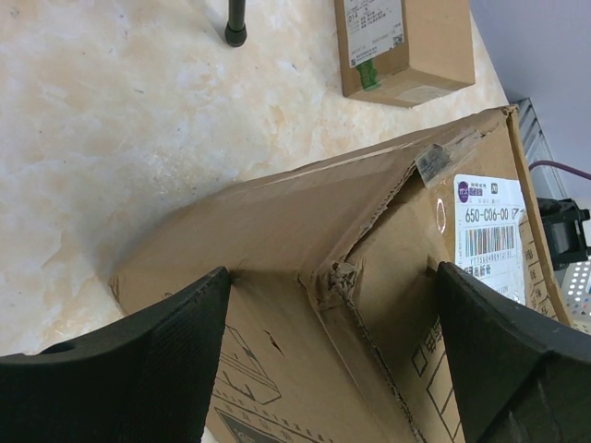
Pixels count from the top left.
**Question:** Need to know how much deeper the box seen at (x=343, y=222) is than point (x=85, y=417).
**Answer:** The gap is 64 mm.

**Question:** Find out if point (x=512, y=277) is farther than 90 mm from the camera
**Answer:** Yep.

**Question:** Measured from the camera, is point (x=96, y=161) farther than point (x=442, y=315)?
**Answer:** Yep.

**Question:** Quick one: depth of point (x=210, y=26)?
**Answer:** About 356 mm.

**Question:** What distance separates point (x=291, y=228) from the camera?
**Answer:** Somewhere near 150 mm.

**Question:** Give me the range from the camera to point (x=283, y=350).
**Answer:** It's roughly 143 mm from the lens.

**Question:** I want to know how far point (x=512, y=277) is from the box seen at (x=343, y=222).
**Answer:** 101 mm

